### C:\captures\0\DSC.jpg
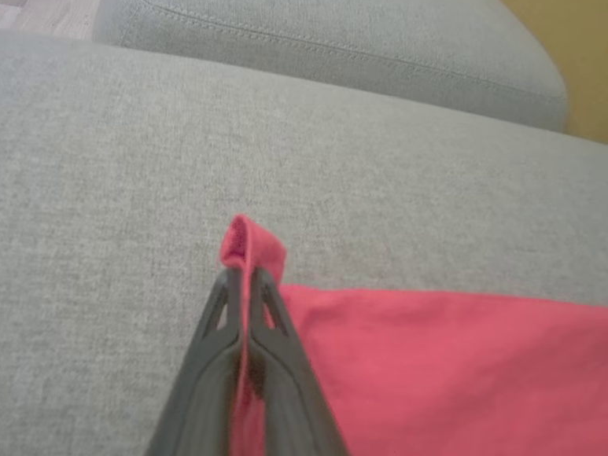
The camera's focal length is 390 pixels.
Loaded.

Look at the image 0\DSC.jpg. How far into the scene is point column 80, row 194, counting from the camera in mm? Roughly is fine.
Roughly 128 mm.
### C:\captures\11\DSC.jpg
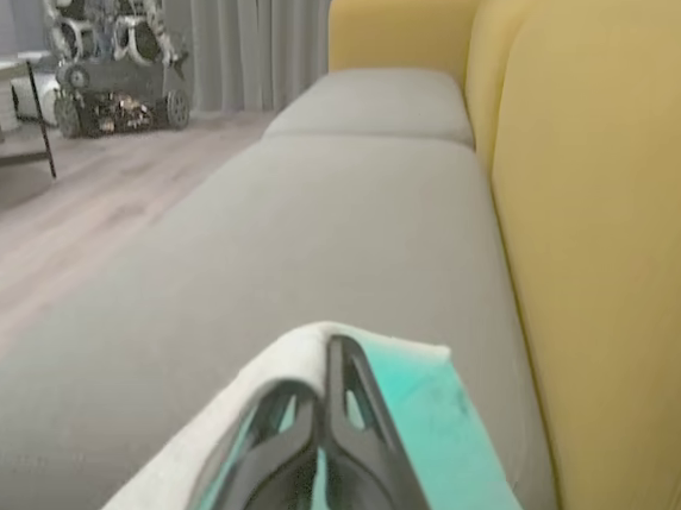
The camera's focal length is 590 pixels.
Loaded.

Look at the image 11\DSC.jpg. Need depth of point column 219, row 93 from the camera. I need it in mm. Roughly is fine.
Roughly 3684 mm.
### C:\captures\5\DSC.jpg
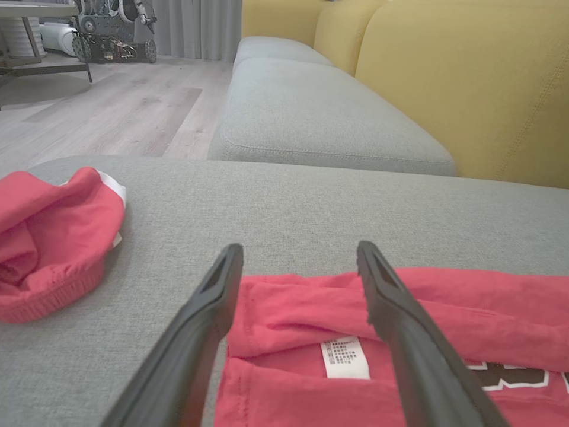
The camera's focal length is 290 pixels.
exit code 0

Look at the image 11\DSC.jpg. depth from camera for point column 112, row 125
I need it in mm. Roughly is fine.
Roughly 3108 mm.
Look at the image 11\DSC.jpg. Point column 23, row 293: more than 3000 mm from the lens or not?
No.
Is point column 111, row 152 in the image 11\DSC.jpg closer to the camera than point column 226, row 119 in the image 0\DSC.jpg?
No.
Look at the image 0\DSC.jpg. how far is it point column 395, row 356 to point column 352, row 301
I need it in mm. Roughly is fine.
Roughly 21 mm.
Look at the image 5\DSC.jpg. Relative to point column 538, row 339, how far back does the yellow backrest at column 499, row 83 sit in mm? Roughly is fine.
Roughly 413 mm.
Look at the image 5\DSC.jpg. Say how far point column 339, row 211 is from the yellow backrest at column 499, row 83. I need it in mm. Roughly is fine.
Roughly 553 mm.
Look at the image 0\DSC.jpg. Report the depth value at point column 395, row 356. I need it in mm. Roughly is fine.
Roughly 125 mm.
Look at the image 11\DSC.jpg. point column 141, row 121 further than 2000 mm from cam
Yes.
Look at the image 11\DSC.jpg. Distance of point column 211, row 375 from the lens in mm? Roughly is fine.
Roughly 511 mm.
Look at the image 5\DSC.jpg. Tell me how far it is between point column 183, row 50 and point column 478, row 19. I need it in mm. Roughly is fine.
Roughly 3365 mm.
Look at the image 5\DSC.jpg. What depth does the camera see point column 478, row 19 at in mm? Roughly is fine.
Roughly 685 mm.
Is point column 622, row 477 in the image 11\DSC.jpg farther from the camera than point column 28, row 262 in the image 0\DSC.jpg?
Yes.
